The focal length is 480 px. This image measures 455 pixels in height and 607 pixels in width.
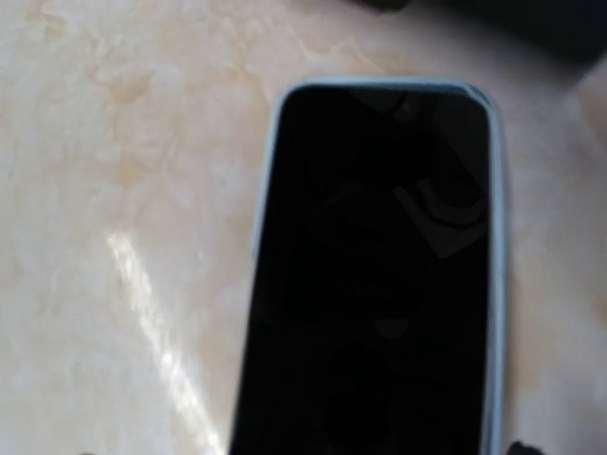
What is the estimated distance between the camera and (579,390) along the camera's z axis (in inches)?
5.37

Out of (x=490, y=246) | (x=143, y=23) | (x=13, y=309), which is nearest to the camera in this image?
(x=490, y=246)

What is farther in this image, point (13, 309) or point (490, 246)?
point (13, 309)

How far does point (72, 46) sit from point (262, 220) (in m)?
0.125

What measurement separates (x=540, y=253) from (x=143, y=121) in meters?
0.153

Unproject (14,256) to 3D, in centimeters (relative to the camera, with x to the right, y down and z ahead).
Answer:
(-11.5, 1.2, 17.9)

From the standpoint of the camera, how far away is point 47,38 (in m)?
0.204

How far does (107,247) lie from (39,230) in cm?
3.4

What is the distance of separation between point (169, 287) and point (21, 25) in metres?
0.158

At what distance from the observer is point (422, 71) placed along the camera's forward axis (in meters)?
0.170

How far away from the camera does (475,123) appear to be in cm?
15.9

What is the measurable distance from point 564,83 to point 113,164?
173mm

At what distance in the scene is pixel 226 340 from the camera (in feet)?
0.519

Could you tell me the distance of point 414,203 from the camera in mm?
157

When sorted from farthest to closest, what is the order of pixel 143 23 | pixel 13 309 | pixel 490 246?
pixel 143 23 → pixel 13 309 → pixel 490 246

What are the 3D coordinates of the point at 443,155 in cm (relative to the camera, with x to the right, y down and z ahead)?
(4.9, -2.4, 15.9)

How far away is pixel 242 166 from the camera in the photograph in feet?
0.564

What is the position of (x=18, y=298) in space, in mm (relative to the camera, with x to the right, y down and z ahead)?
(-111, 28, 175)

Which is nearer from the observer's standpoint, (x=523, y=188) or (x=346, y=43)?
(x=523, y=188)

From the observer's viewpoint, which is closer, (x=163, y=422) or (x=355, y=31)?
(x=163, y=422)

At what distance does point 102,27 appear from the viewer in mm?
199

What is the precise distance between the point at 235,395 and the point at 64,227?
0.307ft

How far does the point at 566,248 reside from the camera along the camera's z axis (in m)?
0.147
